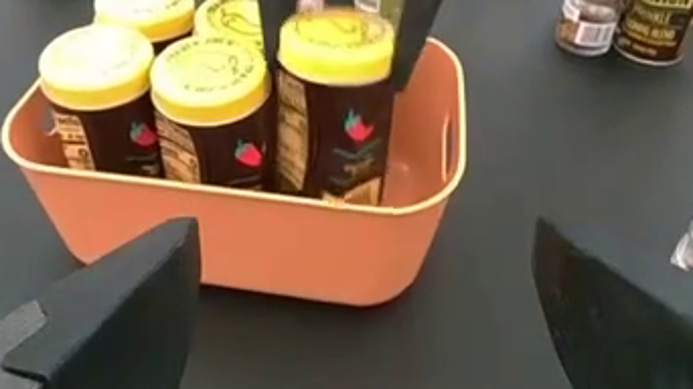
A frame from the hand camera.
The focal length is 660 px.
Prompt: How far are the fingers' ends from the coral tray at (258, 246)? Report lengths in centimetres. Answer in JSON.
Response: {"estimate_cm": 17.8}

